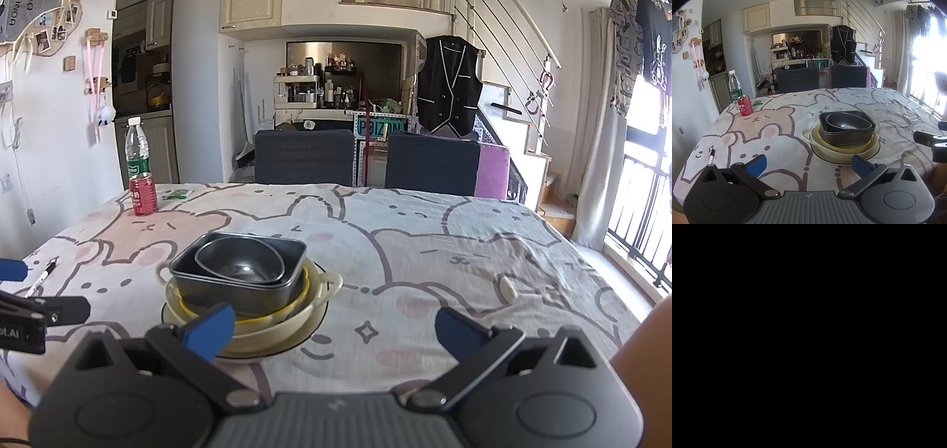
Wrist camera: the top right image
the shiny red can seen at (745, 105) compared to the soft printed cloth seen at (775, 131), nearer: The soft printed cloth
camera depth of point (728, 127): 20.1 inches
point (782, 138) z-depth: 16.8 inches
direct distance the shiny red can seen at (745, 105)–point (805, 70): 28.4 inches
d(point (782, 138), the soft printed cloth seen at (775, 131)): 2.2 inches
farther item, point (782, 147) vs point (833, 76): Point (833, 76)
distance camera to point (805, 70): 43.1 inches
camera range to point (762, 88): 95.9 inches
